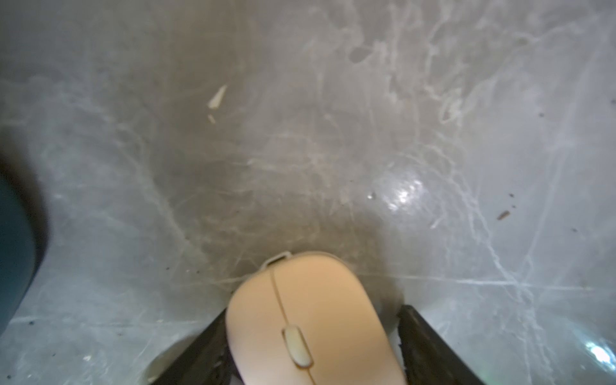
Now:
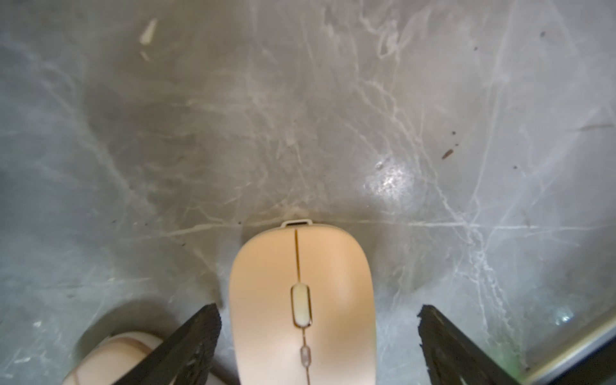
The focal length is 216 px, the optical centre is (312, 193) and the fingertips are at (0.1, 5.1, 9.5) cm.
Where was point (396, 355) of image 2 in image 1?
out of view
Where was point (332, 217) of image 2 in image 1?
[380, 272]
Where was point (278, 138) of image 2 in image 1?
[332, 196]
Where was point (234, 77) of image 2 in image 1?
[295, 139]
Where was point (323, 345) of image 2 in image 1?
out of view
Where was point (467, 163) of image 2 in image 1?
[524, 224]
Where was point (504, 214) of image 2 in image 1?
[559, 275]
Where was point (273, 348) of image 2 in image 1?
out of view
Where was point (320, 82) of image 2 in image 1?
[379, 145]
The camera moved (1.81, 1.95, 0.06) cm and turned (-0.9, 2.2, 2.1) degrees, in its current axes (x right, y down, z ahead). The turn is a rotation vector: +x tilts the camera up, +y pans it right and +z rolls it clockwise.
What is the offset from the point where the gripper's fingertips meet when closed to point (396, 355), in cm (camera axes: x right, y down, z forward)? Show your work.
Match in image 1: out of view, so can't triangulate
Depth by eye ≈ 12.0 cm
Right of the camera ≈ 4.6 cm
Down from the camera ≈ 8.4 cm
From the fingertips = (right, down, depth) − fingertips = (4.6, 8.4, 12.0) − (0.1, 5.1, 9.5) = (4.5, 3.3, 2.5) cm
If I closed now, would that point be between the fingertips? no
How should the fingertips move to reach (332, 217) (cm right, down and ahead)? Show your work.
Match in image 1: (380, 272)
Lens distortion: small, but non-square pixels can throw off triangulation
Depth by eye ≈ 9.5 cm
Right of the camera = (x − centre x) × depth ÷ focal length = (332 − 312) × 9.5 ÷ 216 = 0.9 cm
Down from the camera = (y − centre y) × depth ÷ focal length = (217 − 193) × 9.5 ÷ 216 = 1.1 cm
From the fingertips = (right, down, depth) − fingertips = (0.9, 1.1, 9.5) − (0.1, 5.1, 9.5) = (0.8, -4.0, 0.0) cm
If I closed now, would that point be between the fingertips? no
